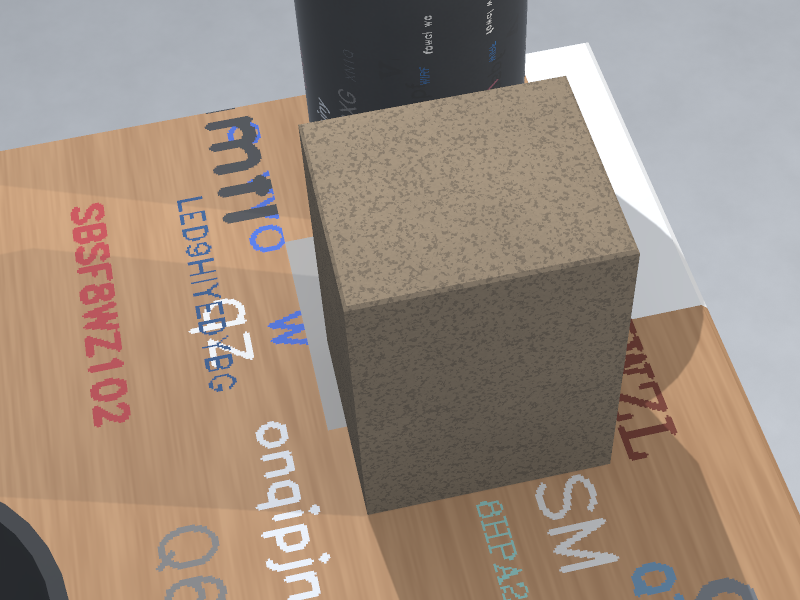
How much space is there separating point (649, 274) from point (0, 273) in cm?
19.4

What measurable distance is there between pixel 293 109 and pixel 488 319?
17.4 cm

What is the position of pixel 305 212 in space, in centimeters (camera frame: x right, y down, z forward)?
(-2.9, -2.7, 44.9)

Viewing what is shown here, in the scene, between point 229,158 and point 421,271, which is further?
point 229,158

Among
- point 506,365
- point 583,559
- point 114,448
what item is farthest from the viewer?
point 114,448

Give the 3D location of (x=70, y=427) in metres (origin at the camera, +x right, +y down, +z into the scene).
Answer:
(-0.092, 0.035, 0.404)

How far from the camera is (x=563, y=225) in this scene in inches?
12.76

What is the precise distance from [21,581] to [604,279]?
140mm

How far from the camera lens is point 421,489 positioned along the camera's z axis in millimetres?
378

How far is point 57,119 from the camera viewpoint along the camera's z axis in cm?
150.7

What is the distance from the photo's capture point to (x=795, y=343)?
129.7cm

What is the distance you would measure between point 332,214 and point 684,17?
51.46 inches

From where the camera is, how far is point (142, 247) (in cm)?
44.3

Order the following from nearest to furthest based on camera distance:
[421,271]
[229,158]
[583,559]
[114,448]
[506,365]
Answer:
[421,271]
[506,365]
[583,559]
[114,448]
[229,158]

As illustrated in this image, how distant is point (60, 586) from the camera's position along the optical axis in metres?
0.25

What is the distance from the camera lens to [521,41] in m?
0.41

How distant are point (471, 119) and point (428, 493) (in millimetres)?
100

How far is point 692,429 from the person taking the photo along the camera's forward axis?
1.299ft

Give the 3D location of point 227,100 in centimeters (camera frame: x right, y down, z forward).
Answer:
(-17.9, -20.8, 151.4)

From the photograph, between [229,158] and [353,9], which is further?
[229,158]

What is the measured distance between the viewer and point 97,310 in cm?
42.9

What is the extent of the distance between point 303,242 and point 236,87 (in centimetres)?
111.2
